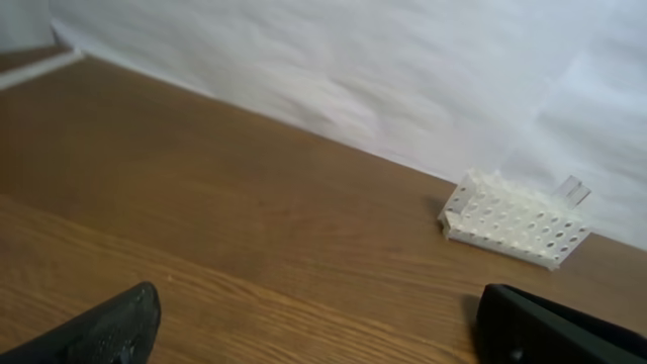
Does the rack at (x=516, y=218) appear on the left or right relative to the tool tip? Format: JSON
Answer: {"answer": "right"}
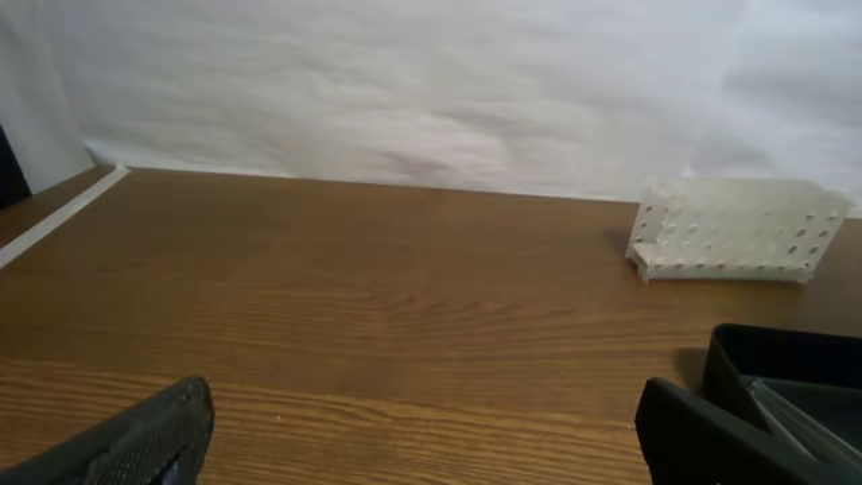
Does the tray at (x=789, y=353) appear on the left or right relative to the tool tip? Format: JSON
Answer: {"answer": "right"}
